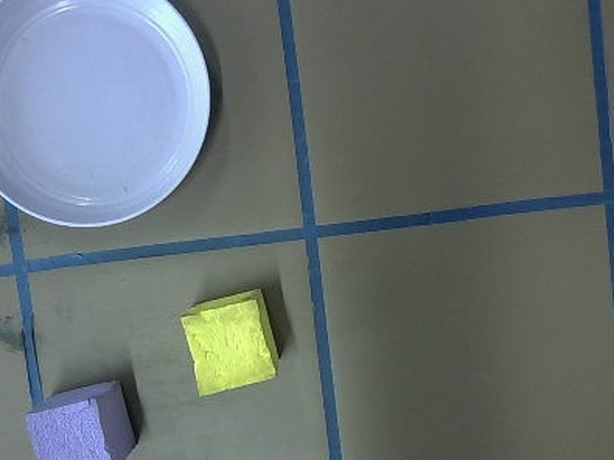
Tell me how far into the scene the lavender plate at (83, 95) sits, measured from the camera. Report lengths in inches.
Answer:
about 22.8 inches
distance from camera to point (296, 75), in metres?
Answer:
about 0.579 metres
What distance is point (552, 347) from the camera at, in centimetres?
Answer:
about 58.3 centimetres
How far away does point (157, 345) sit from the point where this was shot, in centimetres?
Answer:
about 58.8 centimetres
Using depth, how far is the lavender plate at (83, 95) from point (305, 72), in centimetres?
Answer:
about 18.0 centimetres
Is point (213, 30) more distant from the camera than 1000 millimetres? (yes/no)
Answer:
no
